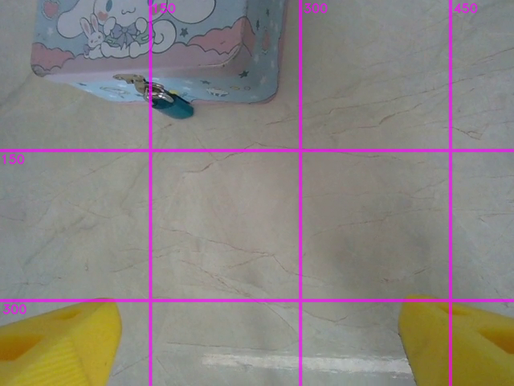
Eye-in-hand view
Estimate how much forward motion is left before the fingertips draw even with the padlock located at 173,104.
Something like 182 mm.
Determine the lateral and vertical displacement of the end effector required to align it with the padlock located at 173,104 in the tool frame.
Slide 65 mm to the left and 26 mm up.
